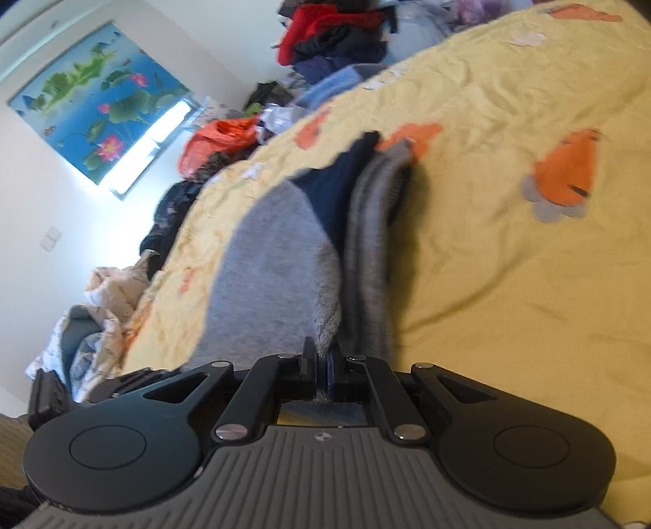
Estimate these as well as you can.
How far is the point at (290,468) from me, looking through this camera?
About 46 millimetres
Looking at this photo, what's the depth of the point at (189,95)?
About 2243 millimetres
Tell me if the point at (160,232) is nearer to the camera than 2000 millimetres. Write 1 for yes and 0 for no.
1
Given the point at (221,22) and the point at (508,259), return the one farther from the camera.
The point at (221,22)
Say the depth of the point at (69,366).
About 644 millimetres
At what distance from the camera does the point at (554,268) appear?
About 126 millimetres
